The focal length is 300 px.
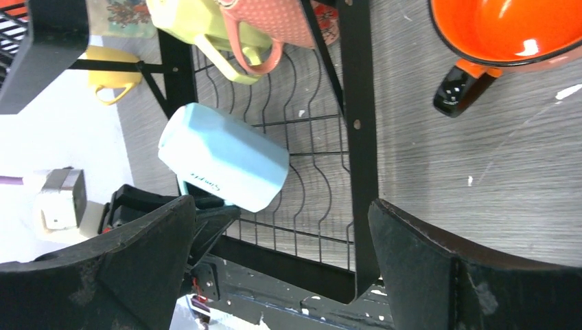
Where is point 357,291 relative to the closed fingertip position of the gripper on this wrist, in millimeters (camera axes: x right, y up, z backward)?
(62, -85, -99)

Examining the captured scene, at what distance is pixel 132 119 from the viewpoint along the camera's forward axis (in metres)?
0.695

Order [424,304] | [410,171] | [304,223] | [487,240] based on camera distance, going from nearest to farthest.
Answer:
1. [424,304]
2. [487,240]
3. [410,171]
4. [304,223]

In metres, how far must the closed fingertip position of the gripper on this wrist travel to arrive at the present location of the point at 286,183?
0.230

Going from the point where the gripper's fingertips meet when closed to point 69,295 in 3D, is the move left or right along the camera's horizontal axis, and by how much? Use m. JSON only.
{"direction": "left", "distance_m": 0.044}

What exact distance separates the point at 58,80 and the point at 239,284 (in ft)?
2.238

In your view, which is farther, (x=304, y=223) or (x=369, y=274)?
(x=304, y=223)

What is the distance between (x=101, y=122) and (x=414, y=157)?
813 mm

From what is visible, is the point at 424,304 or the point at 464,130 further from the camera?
the point at 464,130

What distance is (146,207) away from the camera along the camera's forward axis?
1.007 feet

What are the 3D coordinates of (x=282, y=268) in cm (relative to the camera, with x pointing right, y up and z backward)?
(-0.6, -11.3, -33.7)

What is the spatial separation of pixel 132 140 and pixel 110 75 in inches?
7.24

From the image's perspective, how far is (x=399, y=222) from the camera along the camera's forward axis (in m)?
0.111

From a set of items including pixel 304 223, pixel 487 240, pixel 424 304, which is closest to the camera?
pixel 424 304

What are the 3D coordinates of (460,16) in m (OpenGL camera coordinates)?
(0.108, 0.095, -0.183)

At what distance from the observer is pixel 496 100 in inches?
8.52

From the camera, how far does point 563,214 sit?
202 mm

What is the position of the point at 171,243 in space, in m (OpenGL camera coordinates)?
(-0.047, -0.030, -0.119)

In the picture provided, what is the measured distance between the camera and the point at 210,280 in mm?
545

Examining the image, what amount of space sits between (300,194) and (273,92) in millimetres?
130

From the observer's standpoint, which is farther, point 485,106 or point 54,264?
point 485,106

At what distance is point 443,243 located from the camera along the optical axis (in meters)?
0.088

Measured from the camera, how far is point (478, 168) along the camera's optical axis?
0.761 feet

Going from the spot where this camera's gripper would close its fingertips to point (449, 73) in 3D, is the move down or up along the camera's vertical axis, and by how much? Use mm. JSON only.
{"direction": "up", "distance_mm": 73}

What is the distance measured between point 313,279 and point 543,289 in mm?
272

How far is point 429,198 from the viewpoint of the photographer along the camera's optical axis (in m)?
0.261

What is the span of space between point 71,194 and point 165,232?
7.31 inches
